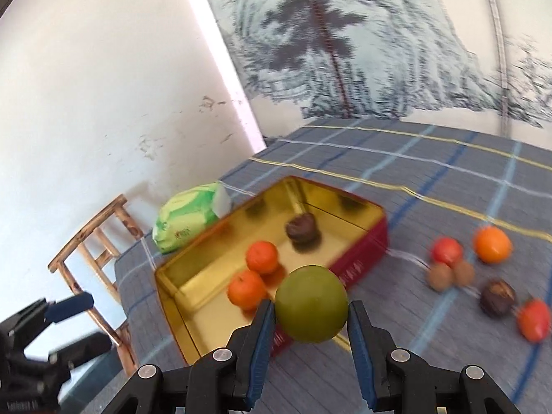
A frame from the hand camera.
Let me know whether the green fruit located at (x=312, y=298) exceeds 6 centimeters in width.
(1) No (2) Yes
1
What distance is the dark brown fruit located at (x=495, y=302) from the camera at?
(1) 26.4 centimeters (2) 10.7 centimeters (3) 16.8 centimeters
3
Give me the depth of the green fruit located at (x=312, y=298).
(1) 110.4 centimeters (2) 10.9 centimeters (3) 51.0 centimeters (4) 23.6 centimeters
2
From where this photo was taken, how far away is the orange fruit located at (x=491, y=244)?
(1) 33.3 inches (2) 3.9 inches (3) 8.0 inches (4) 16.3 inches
3
